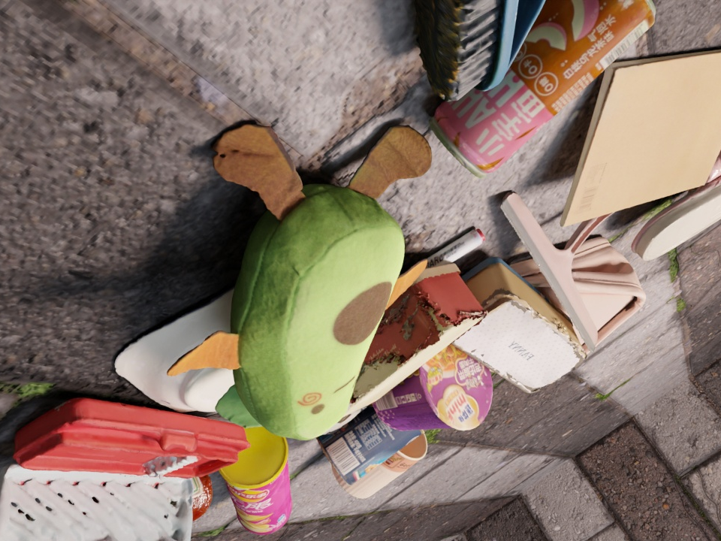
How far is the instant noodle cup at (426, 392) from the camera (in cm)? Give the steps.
Edges: (373, 404), (491, 404)
Real size parallel to the image plane ≈ 12.7 cm
Size in the image = 491 - 373 = 118 px
Focal length ≈ 690 px
Distance = focal length · real size / size in the image = 690 · 12.7 / 118 = 74.3 cm
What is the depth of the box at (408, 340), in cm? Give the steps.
Edges: (347, 412), (482, 306)
Real size parallel to the image plane ≈ 15.7 cm
Size in the image = √((482 - 347)² + (412 - 306)²) = 172 px
Distance = focal length · real size / size in the image = 690 · 15.7 / 172 = 63.0 cm
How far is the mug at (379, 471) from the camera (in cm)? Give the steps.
Edges: (338, 483), (428, 448)
Real size parallel to the image plane ≈ 12.7 cm
Size in the image = √((428 - 338)² + (483 - 448)²) = 97 px
Distance = focal length · real size / size in the image = 690 · 12.7 / 97 = 90.3 cm
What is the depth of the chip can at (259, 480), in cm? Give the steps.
Edges: (251, 427), (259, 534)
Real size parallel to the image plane ≈ 12.2 cm
Size in the image = √((259 - 251)² + (534 - 427)²) = 107 px
Distance = focal length · real size / size in the image = 690 · 12.2 / 107 = 78.7 cm
